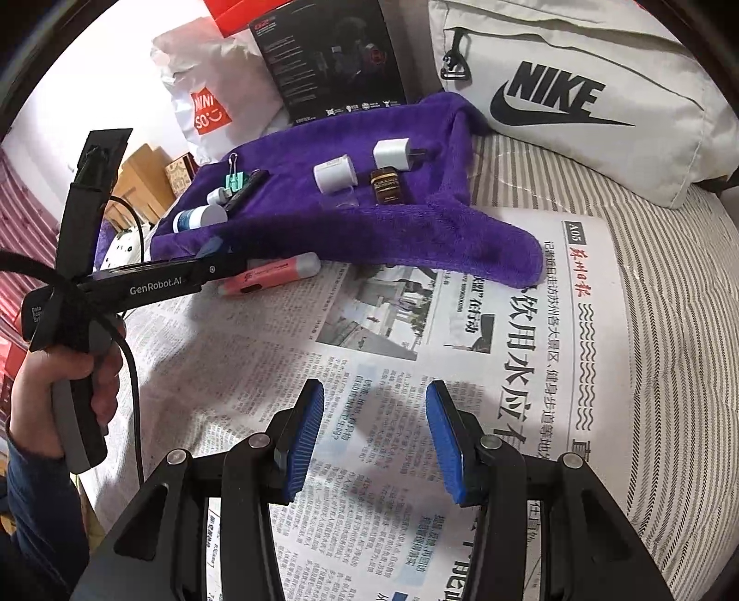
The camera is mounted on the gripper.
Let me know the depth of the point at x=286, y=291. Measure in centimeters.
19.3 centimeters

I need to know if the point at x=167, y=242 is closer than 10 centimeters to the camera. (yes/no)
No

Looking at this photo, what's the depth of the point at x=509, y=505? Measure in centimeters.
5.0 centimeters

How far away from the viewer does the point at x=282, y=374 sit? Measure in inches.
6.1 inches

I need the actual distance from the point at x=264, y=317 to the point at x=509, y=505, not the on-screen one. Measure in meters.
0.177 meters

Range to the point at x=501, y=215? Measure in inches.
6.9 inches

